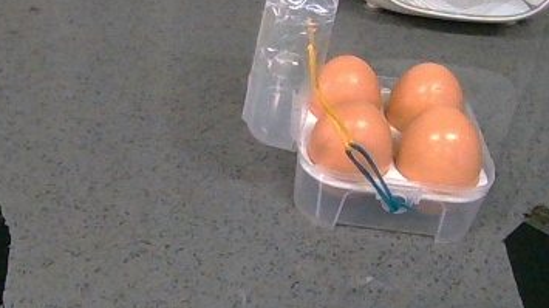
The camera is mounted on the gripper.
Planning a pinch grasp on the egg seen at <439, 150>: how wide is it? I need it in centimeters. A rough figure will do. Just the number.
4

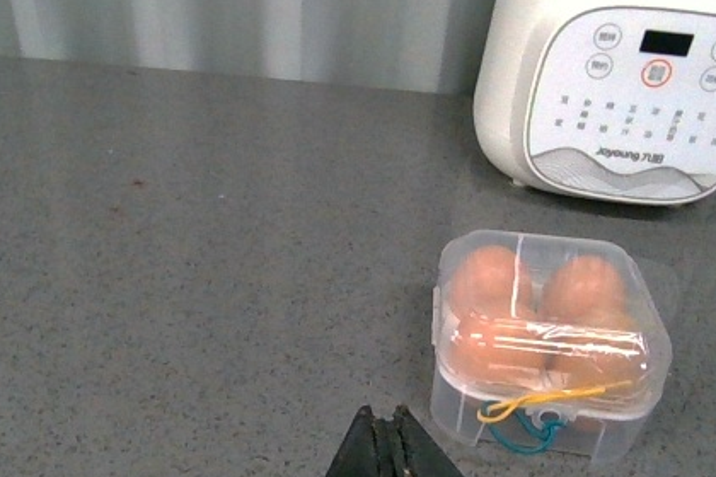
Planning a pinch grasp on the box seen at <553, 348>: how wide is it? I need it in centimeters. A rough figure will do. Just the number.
10

